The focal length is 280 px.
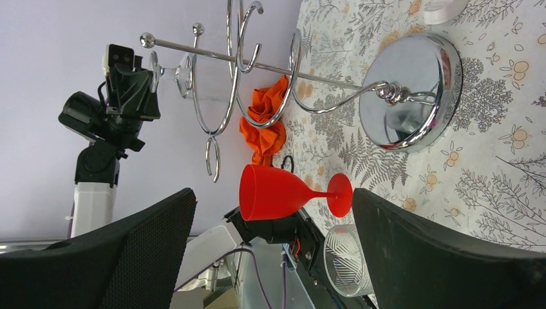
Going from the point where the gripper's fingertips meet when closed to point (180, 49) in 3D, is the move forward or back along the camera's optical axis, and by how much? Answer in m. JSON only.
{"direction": "forward", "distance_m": 0.112}

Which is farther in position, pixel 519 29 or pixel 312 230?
pixel 312 230

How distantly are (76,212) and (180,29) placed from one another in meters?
0.467

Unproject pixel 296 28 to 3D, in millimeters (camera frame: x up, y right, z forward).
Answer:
(336, 54, 722)

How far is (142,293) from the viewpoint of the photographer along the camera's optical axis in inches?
3.55

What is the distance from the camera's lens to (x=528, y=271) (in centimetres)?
4.7

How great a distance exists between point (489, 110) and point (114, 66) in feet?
1.684

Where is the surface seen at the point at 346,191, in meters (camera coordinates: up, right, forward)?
(-0.056, 0.116, 0.460)

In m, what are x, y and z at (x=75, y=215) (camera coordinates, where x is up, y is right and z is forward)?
(-0.094, -0.326, 0.448)

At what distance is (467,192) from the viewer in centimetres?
27.4

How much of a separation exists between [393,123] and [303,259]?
0.345 meters

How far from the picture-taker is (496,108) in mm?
255

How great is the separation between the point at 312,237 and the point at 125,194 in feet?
1.823

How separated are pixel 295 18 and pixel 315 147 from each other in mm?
387

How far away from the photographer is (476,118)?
0.272 metres

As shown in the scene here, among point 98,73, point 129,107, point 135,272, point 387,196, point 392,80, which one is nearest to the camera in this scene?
point 135,272

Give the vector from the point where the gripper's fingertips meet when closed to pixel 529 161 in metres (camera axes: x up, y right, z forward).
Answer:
(0.015, 0.212, 0.080)

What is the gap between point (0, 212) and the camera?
71.0 centimetres

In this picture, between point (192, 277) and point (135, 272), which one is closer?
point (135, 272)

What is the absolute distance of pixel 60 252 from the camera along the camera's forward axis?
6.2cm

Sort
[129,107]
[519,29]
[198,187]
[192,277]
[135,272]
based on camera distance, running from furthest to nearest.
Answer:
[198,187] > [192,277] > [129,107] > [519,29] > [135,272]

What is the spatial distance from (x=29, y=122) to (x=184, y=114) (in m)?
0.354

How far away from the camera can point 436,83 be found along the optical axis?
29.2cm

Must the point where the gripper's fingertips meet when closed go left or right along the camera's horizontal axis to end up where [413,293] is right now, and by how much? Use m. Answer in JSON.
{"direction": "right", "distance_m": 0.043}

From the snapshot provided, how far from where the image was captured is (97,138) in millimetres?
474

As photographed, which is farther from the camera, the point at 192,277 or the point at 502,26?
the point at 192,277

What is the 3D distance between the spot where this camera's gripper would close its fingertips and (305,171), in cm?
46.1
